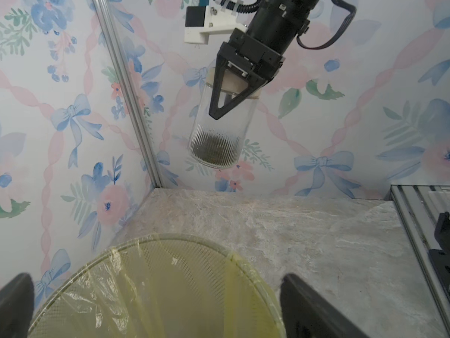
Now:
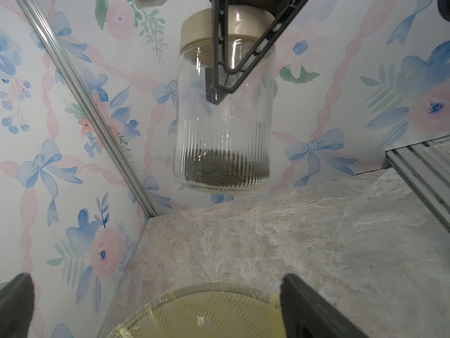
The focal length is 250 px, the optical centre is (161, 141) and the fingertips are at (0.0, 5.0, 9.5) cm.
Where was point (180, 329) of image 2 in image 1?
[157, 262]
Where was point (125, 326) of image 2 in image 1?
[117, 248]
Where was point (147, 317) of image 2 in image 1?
[135, 247]
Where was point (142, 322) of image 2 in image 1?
[130, 249]
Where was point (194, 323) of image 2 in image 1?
[168, 261]
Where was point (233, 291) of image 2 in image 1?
[204, 244]
